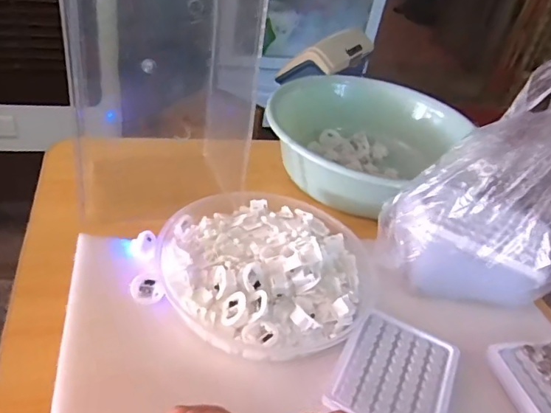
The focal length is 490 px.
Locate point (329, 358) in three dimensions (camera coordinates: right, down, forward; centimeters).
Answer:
(5.0, 14.1, 46.0)

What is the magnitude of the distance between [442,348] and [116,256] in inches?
13.54

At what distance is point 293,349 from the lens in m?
0.455

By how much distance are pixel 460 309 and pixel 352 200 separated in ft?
0.584

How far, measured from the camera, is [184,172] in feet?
2.271

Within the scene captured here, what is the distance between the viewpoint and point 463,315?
0.536 metres

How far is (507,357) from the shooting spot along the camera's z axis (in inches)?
19.13

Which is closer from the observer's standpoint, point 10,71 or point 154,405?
point 154,405

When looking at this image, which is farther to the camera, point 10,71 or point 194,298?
point 10,71

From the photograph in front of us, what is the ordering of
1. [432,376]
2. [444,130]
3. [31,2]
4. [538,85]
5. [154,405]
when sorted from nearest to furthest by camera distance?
[154,405] < [432,376] < [538,85] < [444,130] < [31,2]

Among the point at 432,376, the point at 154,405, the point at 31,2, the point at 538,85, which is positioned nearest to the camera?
the point at 154,405

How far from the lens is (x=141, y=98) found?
1.747 meters

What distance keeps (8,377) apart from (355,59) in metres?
1.043

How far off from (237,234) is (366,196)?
171mm

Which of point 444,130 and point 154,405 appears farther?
point 444,130

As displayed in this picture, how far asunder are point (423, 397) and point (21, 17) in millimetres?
1232

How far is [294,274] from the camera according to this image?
502mm

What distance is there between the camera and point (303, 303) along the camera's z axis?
0.493 meters

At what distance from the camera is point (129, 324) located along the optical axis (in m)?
0.461

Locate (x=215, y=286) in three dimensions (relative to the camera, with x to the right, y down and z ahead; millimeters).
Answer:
(-61, 80, 485)

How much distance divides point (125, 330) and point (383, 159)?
1.630ft

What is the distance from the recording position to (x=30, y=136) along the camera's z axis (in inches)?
51.94

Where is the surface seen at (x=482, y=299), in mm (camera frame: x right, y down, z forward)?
(218, 99, 539)
